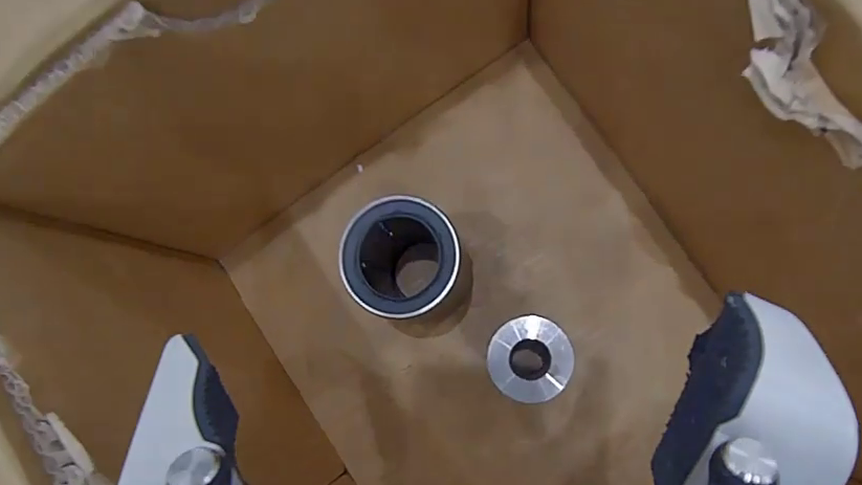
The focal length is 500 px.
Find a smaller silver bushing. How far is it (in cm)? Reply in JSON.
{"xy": [531, 358], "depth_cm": 22.5}
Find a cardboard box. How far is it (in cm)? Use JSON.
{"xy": [131, 177], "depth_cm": 18.8}
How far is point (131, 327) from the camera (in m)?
0.188
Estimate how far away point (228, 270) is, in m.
0.283
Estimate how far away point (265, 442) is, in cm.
22.2
